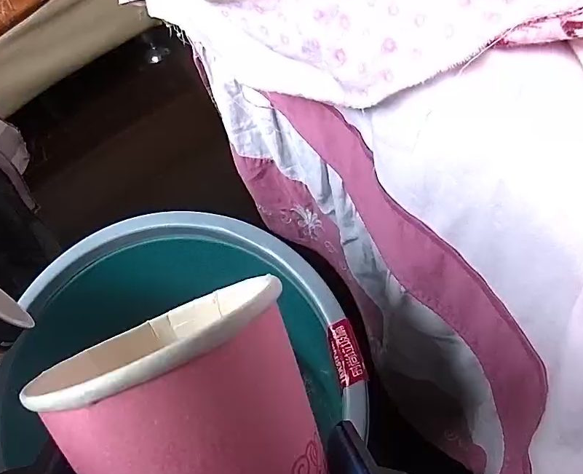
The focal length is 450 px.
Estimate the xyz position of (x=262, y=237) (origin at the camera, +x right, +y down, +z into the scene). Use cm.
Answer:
(-1.6, 0.0, 24.6)

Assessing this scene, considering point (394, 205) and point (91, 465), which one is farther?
point (394, 205)

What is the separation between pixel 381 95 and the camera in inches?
6.90

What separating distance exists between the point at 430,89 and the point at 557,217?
0.065 meters

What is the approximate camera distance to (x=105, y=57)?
1.123m

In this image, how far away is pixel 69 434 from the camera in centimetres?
7.5

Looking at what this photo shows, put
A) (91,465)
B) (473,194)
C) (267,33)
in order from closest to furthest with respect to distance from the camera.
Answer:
(91,465) → (473,194) → (267,33)

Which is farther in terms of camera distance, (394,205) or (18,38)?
(18,38)

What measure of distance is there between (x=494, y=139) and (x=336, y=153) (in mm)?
145

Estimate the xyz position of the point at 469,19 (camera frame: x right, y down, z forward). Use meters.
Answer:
(0.064, -0.077, 0.134)

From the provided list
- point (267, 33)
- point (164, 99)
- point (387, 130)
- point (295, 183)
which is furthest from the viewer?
point (164, 99)

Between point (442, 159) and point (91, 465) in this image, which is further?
point (442, 159)

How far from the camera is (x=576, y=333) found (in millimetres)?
113

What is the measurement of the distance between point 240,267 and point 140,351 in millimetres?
145

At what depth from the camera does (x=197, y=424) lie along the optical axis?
0.245ft

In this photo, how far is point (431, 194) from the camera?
180mm

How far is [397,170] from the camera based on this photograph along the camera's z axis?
0.193 metres

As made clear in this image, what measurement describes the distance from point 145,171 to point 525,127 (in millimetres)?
940

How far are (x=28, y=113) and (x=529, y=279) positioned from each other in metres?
1.327

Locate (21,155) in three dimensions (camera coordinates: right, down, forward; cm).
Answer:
(-36.5, -12.9, 53.6)

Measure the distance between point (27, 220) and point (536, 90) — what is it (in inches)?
24.92

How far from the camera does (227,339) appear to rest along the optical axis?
3.11 inches

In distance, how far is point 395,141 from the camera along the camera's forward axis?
0.607 feet
